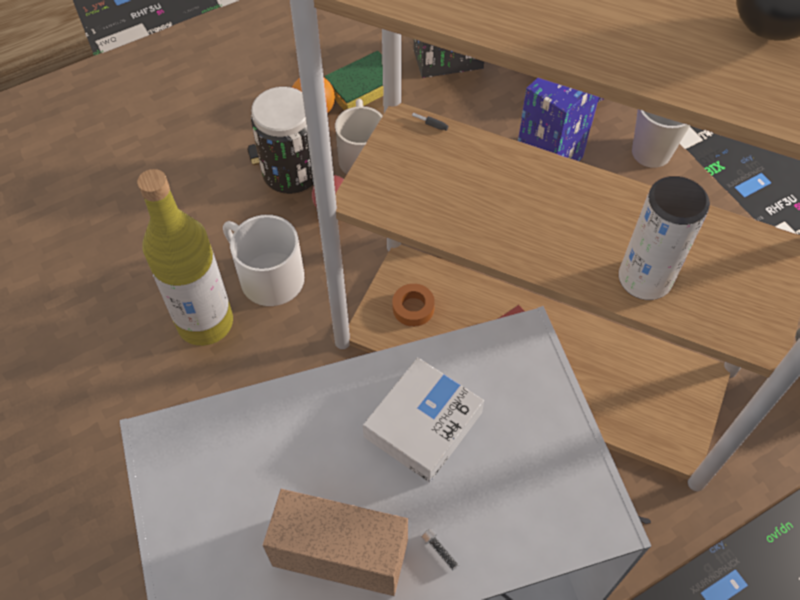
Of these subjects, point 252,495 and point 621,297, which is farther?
point 621,297

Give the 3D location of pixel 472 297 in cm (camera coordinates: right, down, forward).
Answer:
(9.8, -0.3, 122.0)

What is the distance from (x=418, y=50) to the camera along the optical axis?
1.433 metres

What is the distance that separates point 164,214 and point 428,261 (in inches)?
15.64

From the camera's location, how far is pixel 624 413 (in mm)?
1132

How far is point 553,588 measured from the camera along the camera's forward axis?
1030 millimetres

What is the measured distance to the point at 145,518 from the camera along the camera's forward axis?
2.566ft

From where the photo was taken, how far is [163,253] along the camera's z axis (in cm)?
102.7

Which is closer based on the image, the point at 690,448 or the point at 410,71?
the point at 690,448

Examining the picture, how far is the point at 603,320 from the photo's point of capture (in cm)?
120.1

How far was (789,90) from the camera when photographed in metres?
0.650

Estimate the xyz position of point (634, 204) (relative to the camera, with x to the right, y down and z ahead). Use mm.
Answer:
(246, -100, 949)

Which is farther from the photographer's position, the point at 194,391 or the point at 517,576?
the point at 194,391

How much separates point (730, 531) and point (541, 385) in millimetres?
392

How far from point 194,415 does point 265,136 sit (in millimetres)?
512

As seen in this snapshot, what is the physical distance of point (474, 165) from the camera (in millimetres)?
976

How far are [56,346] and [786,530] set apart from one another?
148.7 centimetres
